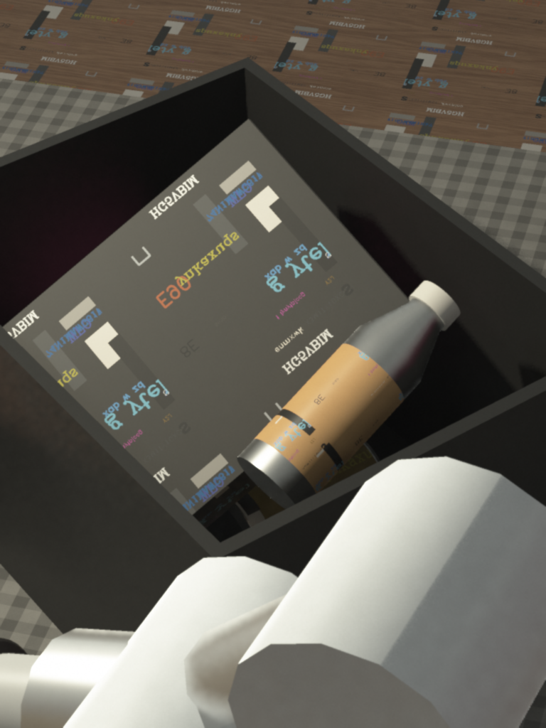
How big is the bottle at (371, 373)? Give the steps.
Physical size ≈ 16.2 cm
Opposite edges: (263, 491), (446, 294)
Apparent size = √((446 − 263)² + (491 − 294)²) = 269 px
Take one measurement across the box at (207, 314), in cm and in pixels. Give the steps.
Physical size ≈ 15.6 cm
Opposite edges: (126, 222), (286, 403)
Apparent size = √((286 − 126)² + (403 − 222)²) = 242 px
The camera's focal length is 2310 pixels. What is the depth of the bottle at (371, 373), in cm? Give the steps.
Distance from the camera = focal length × physical size / apparent size = 2310 × 16.2 / 269 = 139.1 cm
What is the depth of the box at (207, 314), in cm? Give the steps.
Distance from the camera = focal length × physical size / apparent size = 2310 × 15.6 / 242 = 148.9 cm
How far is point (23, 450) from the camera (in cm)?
141.8
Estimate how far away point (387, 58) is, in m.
3.25
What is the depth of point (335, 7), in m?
3.36
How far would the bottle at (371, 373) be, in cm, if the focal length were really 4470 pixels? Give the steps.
Distance from the camera = focal length × physical size / apparent size = 4470 × 16.2 / 269 = 269.2 cm
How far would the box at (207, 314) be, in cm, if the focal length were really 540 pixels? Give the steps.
Distance from the camera = focal length × physical size / apparent size = 540 × 15.6 / 242 = 34.8 cm
